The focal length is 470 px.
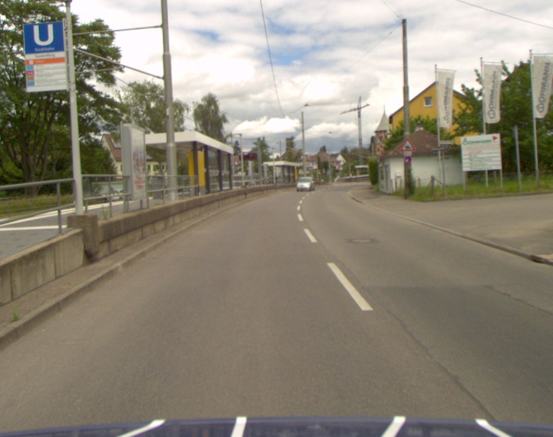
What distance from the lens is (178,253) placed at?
425 inches

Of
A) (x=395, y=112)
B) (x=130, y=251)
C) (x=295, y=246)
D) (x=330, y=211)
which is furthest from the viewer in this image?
(x=395, y=112)

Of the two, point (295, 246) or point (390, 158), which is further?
point (390, 158)

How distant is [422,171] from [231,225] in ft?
63.7

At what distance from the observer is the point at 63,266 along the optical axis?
273 inches

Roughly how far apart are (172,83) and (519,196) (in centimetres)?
1618

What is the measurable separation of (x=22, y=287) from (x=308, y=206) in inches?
809

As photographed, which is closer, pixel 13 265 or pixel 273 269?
pixel 13 265

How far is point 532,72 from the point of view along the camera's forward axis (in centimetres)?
2963

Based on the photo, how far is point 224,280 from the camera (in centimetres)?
774

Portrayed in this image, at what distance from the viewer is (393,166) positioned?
32.4 metres

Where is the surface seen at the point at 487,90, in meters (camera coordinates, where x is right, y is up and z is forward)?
(11.12, 6.86, 25.41)

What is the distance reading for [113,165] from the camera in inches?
2906

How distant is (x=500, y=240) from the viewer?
11597 millimetres

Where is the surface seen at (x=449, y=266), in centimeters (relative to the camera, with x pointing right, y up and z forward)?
(307, -83, 879)

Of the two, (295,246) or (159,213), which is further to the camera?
(159,213)

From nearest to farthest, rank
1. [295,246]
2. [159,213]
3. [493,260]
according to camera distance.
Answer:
1. [493,260]
2. [295,246]
3. [159,213]

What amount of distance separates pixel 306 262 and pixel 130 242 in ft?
13.2

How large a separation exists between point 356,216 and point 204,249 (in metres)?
9.25

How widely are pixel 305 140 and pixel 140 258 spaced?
6490 centimetres

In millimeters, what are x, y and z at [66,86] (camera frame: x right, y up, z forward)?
(-3612, 2260, 7595)

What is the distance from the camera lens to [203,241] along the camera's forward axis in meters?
12.9

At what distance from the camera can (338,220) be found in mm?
17748
